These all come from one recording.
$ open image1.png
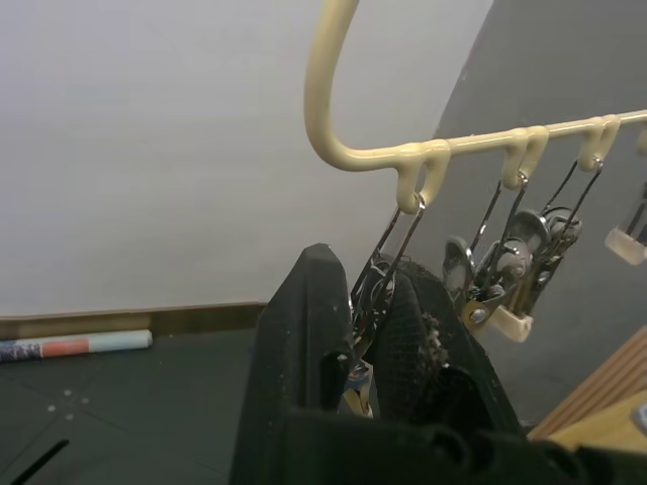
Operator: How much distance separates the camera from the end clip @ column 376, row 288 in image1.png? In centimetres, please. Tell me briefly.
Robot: 8.8 cm from the camera.
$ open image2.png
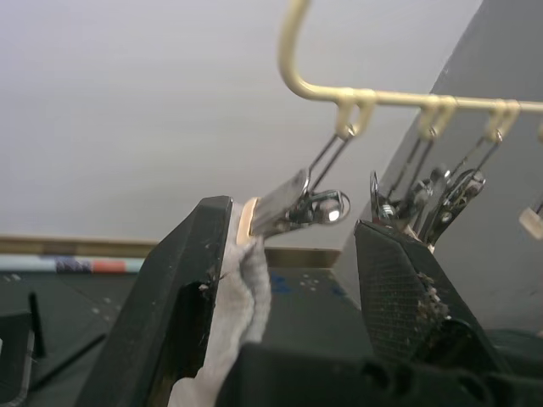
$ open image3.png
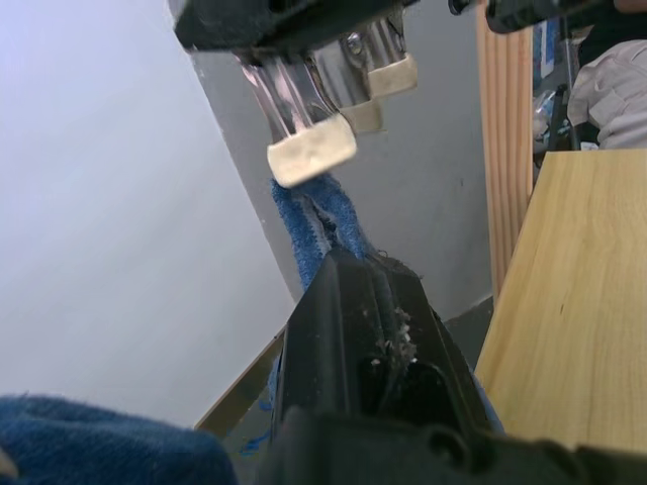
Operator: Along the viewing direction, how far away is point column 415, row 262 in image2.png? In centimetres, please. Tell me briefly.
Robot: Maybe 7.6 cm.
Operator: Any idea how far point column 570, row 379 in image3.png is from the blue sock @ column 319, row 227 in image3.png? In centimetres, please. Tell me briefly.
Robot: ~22.9 cm
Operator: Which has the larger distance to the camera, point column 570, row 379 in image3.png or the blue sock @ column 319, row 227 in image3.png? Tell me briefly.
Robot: That would be point column 570, row 379 in image3.png.
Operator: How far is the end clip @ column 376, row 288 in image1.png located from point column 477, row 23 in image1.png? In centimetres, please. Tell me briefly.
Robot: Close to 100.5 cm.
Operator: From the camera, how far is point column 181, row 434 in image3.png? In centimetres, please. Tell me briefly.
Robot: The camera is 9.1 cm from point column 181, row 434 in image3.png.
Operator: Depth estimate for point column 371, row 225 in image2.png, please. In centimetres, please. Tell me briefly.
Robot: Somewhere near 10.2 cm.
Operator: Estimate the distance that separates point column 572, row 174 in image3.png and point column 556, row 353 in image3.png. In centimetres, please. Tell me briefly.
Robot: approx 23.1 cm
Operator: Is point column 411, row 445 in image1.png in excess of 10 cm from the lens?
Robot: nope
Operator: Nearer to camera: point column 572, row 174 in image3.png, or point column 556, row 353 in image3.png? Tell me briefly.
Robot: Pretty sure it's point column 556, row 353 in image3.png.
